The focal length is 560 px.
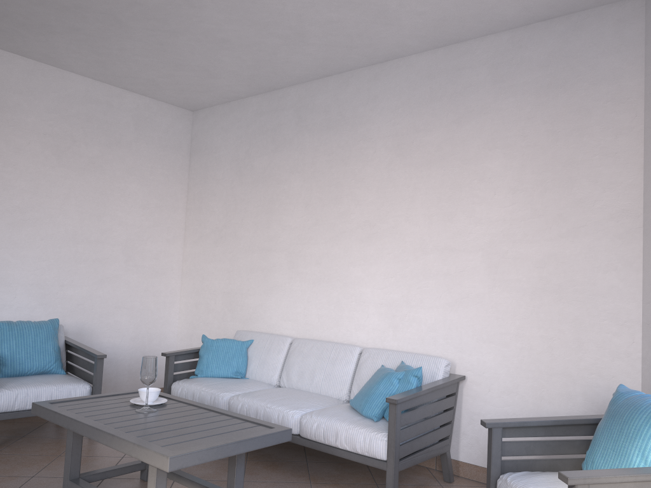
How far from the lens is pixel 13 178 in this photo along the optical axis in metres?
4.50

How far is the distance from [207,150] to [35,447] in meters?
3.03

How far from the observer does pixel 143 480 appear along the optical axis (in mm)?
3262

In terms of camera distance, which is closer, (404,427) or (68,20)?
(404,427)

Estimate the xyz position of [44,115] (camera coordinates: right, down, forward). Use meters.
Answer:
(-2.34, -1.06, 4.68)

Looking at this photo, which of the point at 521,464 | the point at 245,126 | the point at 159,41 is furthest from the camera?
the point at 245,126

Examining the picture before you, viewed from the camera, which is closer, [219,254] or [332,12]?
[332,12]

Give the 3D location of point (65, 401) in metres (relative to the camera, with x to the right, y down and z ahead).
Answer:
(-1.44, 0.87, 3.12)

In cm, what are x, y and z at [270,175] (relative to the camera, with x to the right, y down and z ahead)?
(-49, -61, 500)

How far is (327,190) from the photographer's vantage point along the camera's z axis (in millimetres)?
4554

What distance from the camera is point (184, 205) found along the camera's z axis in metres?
5.74

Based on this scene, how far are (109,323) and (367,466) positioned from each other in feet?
8.96

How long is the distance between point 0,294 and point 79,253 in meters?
0.71

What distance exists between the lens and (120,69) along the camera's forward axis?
4.74 m

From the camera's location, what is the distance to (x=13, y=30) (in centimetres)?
406

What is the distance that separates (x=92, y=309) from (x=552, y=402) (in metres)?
3.81

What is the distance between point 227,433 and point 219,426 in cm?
13

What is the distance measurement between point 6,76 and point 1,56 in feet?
0.50

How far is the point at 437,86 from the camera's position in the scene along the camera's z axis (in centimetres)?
398

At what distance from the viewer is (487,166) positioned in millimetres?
3682

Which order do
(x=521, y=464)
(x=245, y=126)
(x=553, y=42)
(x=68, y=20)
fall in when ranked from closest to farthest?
(x=521, y=464)
(x=553, y=42)
(x=68, y=20)
(x=245, y=126)

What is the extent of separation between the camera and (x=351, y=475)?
3.54 m

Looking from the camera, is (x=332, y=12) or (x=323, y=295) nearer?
(x=332, y=12)
